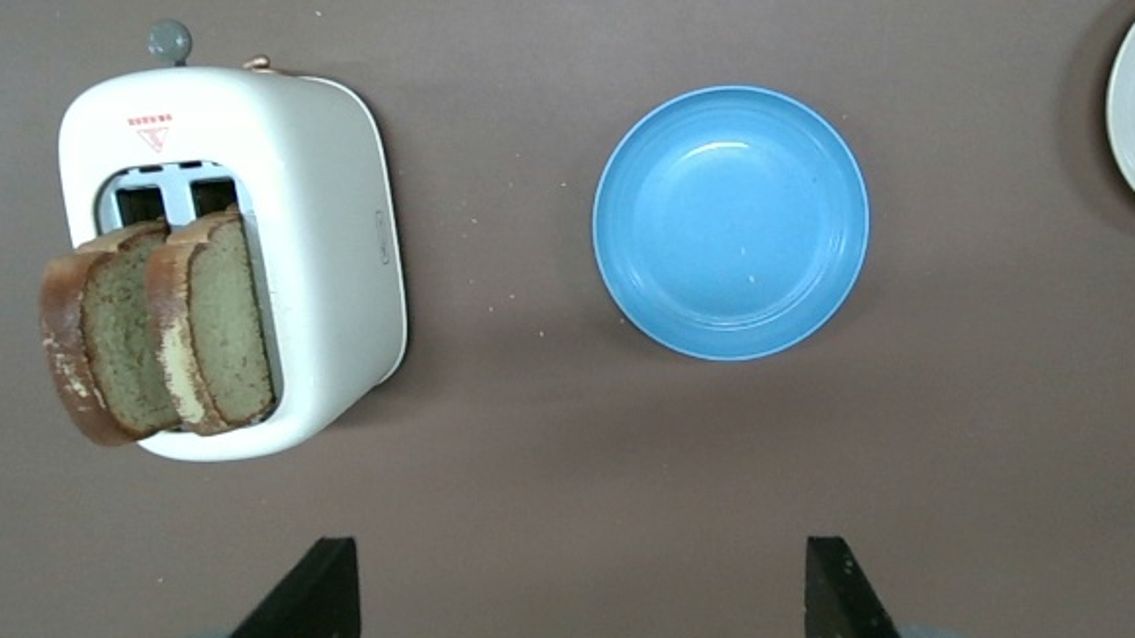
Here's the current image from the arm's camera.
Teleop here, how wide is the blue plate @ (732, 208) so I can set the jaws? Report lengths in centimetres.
19.8
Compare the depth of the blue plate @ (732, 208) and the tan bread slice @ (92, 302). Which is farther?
blue plate
